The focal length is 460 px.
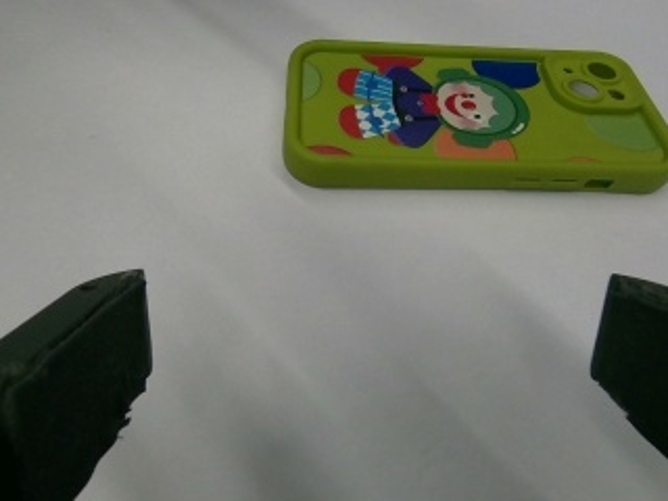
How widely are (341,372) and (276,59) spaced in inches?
5.99

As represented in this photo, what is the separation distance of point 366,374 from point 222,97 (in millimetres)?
134

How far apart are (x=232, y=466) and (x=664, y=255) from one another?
16.0 centimetres

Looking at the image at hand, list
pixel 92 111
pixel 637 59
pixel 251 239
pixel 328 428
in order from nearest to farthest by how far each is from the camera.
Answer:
pixel 328 428, pixel 251 239, pixel 92 111, pixel 637 59

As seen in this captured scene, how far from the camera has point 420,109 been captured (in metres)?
0.180

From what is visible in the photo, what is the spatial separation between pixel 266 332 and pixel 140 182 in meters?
0.078

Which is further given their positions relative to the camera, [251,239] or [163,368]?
[251,239]

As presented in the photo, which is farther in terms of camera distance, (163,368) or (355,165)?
(355,165)

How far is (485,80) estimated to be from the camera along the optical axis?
19.4cm

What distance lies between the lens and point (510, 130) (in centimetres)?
17.7

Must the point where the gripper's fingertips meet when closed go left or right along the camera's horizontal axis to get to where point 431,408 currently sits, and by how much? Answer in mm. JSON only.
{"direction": "right", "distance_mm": 20}

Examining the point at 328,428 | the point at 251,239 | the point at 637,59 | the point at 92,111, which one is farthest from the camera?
the point at 637,59

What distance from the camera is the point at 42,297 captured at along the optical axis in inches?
5.55

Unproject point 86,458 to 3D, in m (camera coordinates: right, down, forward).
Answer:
(-0.037, 0.031, 0.067)

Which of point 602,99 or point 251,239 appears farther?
point 602,99

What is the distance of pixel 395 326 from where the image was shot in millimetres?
141

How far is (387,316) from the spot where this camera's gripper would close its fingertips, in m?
0.035

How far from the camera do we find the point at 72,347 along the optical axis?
0.064 meters

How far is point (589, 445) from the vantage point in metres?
0.124

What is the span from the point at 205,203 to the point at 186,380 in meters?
0.065

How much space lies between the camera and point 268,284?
0.147 m

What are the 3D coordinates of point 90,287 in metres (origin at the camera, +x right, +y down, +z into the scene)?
(-0.044, 0.007, 0.080)

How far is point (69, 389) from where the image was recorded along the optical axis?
6.3 cm

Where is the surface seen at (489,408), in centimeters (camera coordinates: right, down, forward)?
(4.4, 4.5, 12.9)

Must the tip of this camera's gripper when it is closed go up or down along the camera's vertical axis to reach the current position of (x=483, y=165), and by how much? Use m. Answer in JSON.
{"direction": "up", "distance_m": 0.037}

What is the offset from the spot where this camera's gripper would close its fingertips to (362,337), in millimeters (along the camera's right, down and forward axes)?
(2, 20, 26)

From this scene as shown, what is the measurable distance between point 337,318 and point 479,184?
2.99 inches
